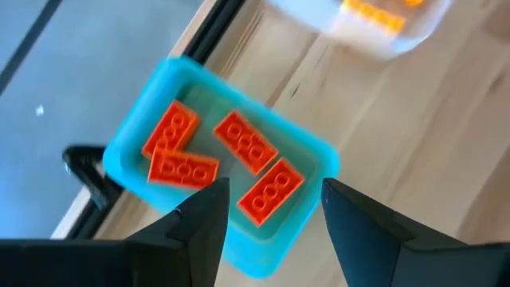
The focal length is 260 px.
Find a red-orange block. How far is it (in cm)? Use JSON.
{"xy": [280, 182], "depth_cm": 25.8}
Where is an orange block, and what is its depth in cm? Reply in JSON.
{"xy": [178, 124], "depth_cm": 27.5}
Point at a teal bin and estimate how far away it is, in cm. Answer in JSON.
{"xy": [256, 248], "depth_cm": 27.5}
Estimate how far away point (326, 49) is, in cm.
28.4
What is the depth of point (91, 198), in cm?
28.4
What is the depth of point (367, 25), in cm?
21.9
